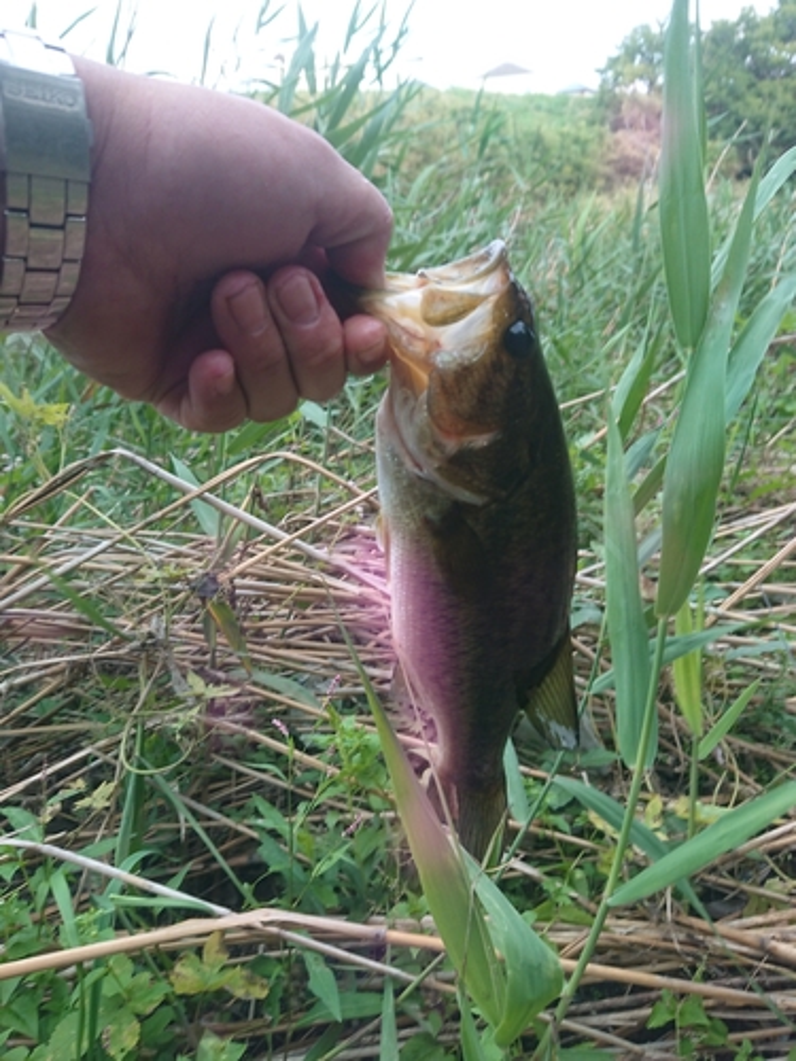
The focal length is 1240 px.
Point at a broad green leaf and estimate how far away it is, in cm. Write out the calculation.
Location: (699, 436)
Edges: (669, 614), (754, 181)
Apparent size = √((754 - 669)² + (614 - 181)²) = 441 px
Real size ≈ 13.0 cm
Depth = focal length × real size / apparent size = 1240 × 13.0 / 441 = 36.6 cm
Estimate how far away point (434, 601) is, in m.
0.453
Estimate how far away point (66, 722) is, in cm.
53.6
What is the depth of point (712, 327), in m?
0.373
